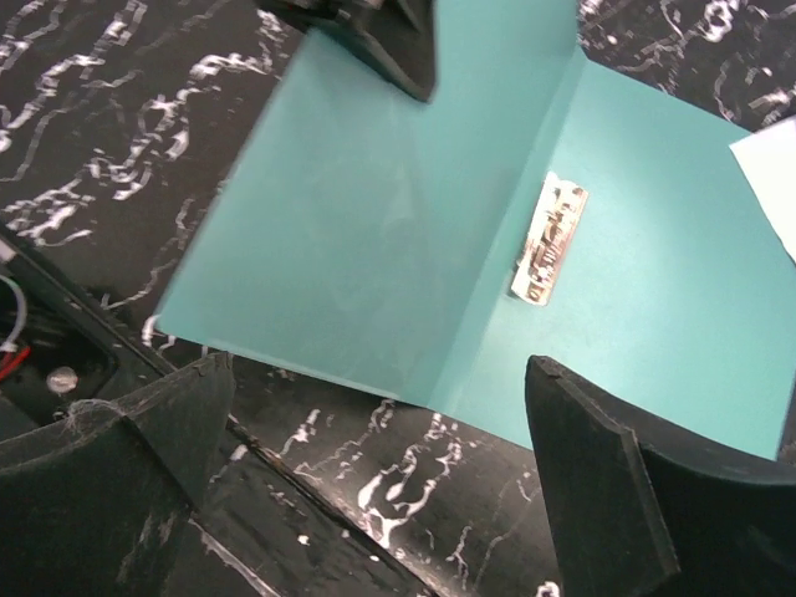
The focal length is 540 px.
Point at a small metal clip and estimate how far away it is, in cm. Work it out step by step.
Position in the image: (561, 202)
Edges: (524, 299), (569, 182)
Apparent size = √((569 − 524)² + (299 − 182)²) = 125 px
True size ≈ 10.3 cm
Depth = focal length × true size ÷ apparent size = 540 × 10.3 ÷ 125 = 44.5 cm
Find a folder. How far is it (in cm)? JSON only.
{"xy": [345, 279], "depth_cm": 26.5}
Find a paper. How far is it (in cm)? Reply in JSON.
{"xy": [776, 154], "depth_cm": 44.4}
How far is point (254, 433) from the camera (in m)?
0.395
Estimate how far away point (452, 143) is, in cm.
30.5
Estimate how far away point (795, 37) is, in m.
0.469
